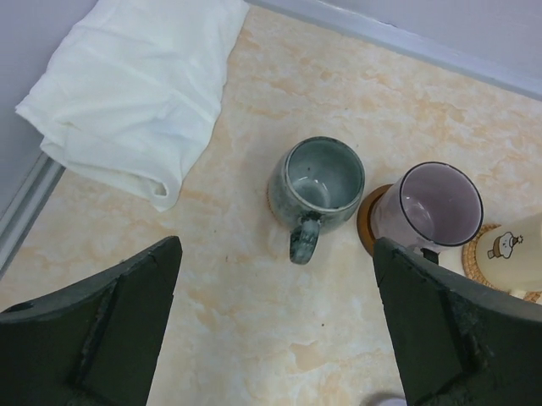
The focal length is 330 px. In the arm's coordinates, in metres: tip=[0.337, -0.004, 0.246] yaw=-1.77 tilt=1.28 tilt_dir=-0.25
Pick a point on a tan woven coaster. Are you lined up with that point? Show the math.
Tan woven coaster: pixel (473, 255)
Where the gripper would land if it went straight down: (249, 304)
Error right in the picture: about 0.274 m
Error up in the picture: about 0.062 m
Picture right, in the arm's axes = (cos(yaw), sin(yaw)) = (cos(-1.77), sin(-1.77)) = (-0.198, -0.980)
Picture up, in the arm's axes = (-sin(yaw), cos(yaw)) = (0.980, -0.198)
Move = error right * picture right + error up * picture up = 0.274 * (-0.198, -0.980) + 0.062 * (0.980, -0.198) = (0.007, -0.281) m
Goal = tip + move = (0.337, -0.004) + (0.007, -0.281) = (0.344, -0.285) m
Length of the move = sqrt(0.007^2 + (-0.281)^2) = 0.281 m
Lined up (within 0.02 m)? 0.281 >= 0.02, so no
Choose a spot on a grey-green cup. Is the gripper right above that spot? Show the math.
Grey-green cup: pixel (316, 182)
Where the gripper would land if it went straight down: (249, 304)
Error right in the picture: about 0.074 m
Error up in the picture: about 0.140 m
Picture right, in the arm's axes = (cos(yaw), sin(yaw)) = (cos(-1.77), sin(-1.77)) = (-0.198, -0.980)
Picture up, in the arm's axes = (-sin(yaw), cos(yaw)) = (0.980, -0.198)
Move = error right * picture right + error up * picture up = 0.074 * (-0.198, -0.980) + 0.140 * (0.980, -0.198) = (0.123, -0.100) m
Goal = tip + move = (0.337, -0.004) + (0.123, -0.100) = (0.460, -0.104) m
Length of the move = sqrt(0.123^2 + (-0.100)^2) = 0.159 m
Lined up (within 0.02 m)? 0.159 >= 0.02, so no
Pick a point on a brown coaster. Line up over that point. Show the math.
Brown coaster: pixel (366, 226)
Where the gripper would land if it went straight down: (249, 304)
Error right in the picture: about 0.135 m
Error up in the picture: about 0.090 m
Picture right, in the arm's axes = (cos(yaw), sin(yaw)) = (cos(-1.77), sin(-1.77)) = (-0.198, -0.980)
Picture up, in the arm's axes = (-sin(yaw), cos(yaw)) = (0.980, -0.198)
Move = error right * picture right + error up * picture up = 0.135 * (-0.198, -0.980) + 0.090 * (0.980, -0.198) = (0.061, -0.150) m
Goal = tip + move = (0.337, -0.004) + (0.061, -0.150) = (0.398, -0.154) m
Length of the move = sqrt(0.061^2 + (-0.150)^2) = 0.162 m
Lined up to begin with (within 0.02 m)? 0.162 >= 0.02, so no
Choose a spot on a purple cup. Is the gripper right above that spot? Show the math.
Purple cup: pixel (432, 207)
Where the gripper would land if it went straight down: (249, 304)
Error right in the picture: about 0.211 m
Error up in the picture: about 0.110 m
Picture right, in the arm's axes = (cos(yaw), sin(yaw)) = (cos(-1.77), sin(-1.77)) = (-0.198, -0.980)
Picture up, in the arm's axes = (-sin(yaw), cos(yaw)) = (0.980, -0.198)
Move = error right * picture right + error up * picture up = 0.211 * (-0.198, -0.980) + 0.110 * (0.980, -0.198) = (0.066, -0.229) m
Goal = tip + move = (0.337, -0.004) + (0.066, -0.229) = (0.403, -0.233) m
Length of the move = sqrt(0.066^2 + (-0.229)^2) = 0.238 m
Lined up (within 0.02 m)? 0.238 >= 0.02, so no
